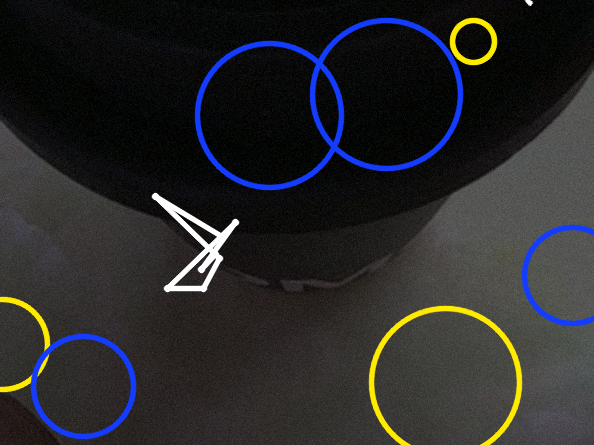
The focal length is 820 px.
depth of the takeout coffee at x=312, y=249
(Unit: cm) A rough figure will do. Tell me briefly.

That's 14 cm.

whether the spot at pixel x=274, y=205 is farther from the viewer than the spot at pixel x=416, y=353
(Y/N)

N

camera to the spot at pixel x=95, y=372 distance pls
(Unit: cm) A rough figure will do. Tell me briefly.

I'd estimate 19 cm.

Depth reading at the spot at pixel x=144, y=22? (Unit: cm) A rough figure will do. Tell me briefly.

Looks like 8 cm.

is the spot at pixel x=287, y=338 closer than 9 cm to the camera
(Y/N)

N

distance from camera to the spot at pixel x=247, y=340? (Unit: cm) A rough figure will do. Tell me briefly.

19 cm or so.

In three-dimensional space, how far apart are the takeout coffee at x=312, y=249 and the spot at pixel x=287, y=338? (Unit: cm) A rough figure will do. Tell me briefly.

Approximately 5 cm.

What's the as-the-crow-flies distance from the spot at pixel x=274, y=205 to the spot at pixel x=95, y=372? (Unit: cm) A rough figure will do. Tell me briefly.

~12 cm

